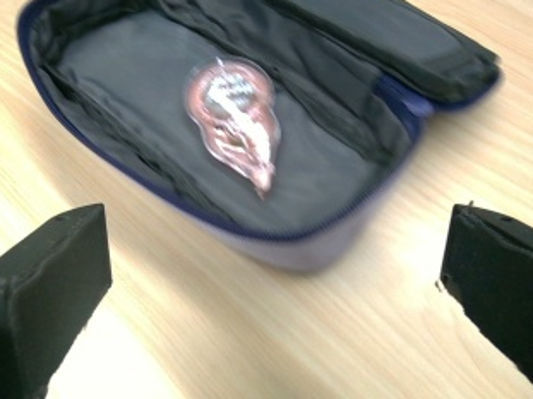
From the camera's view, compared with the pencil case seen at (x=367, y=65), is the pink correction tape dispenser right or left?
A: left
B: right
A

Is the pink correction tape dispenser too wide to go between the gripper's fingers at their full opening of 0.02 metres?
A: No
B: Yes
B

